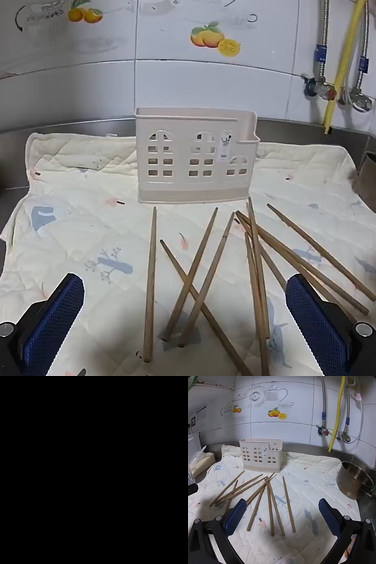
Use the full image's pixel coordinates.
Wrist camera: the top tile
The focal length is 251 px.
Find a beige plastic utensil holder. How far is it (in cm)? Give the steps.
Location: (194, 157)
Endpoints: (137, 155), (256, 155)
Span in the image = 256 - 137 = 119 px
Real span ≈ 18.6 cm
Depth = focal length · real span / span in the image = 251 · 18.6 / 119 = 39.2 cm
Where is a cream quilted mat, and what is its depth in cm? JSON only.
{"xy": [85, 227], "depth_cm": 33.6}
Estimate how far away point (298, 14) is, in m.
0.375
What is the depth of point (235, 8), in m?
0.360
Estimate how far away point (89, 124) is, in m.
0.411
